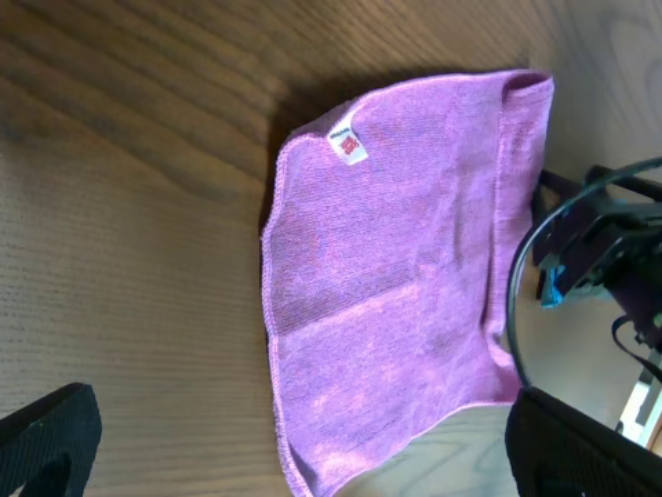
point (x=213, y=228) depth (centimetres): 22.0
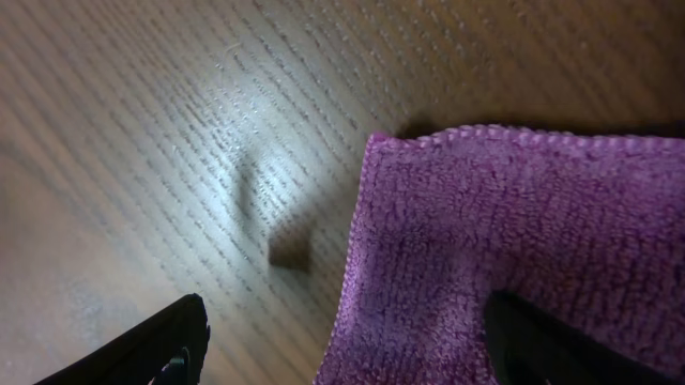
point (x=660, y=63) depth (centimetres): 7.2
